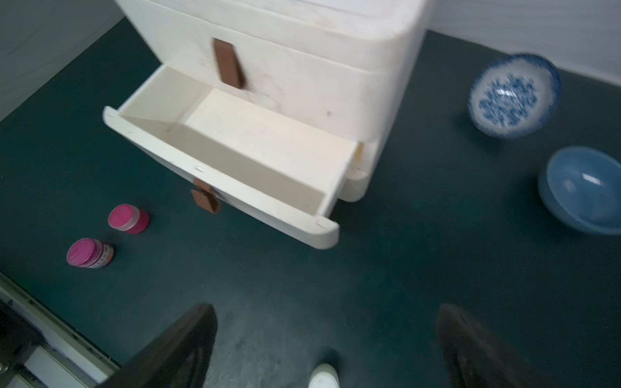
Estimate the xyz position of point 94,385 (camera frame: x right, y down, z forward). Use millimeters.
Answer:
(-259, 214, 294)

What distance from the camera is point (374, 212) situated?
0.356 meters

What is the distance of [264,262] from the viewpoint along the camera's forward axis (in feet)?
1.107

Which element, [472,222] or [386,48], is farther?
[472,222]

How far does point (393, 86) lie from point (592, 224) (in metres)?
0.348

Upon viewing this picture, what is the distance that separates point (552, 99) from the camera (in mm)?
333

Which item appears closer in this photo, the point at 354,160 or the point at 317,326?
the point at 354,160

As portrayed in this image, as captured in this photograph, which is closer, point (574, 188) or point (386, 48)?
point (386, 48)

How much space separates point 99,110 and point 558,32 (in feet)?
2.846

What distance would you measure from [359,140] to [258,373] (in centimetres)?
28.2

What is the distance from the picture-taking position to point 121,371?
0.064m

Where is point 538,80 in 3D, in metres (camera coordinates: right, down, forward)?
(0.353, -0.164, 0.341)

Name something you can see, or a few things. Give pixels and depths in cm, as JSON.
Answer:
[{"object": "white can", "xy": [323, 381], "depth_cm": 25.8}]

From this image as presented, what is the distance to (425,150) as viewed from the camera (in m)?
0.392

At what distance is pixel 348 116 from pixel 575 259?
389 mm

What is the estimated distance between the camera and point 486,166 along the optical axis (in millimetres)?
375

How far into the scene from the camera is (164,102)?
0.285 metres

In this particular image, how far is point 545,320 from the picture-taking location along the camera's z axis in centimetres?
29.2
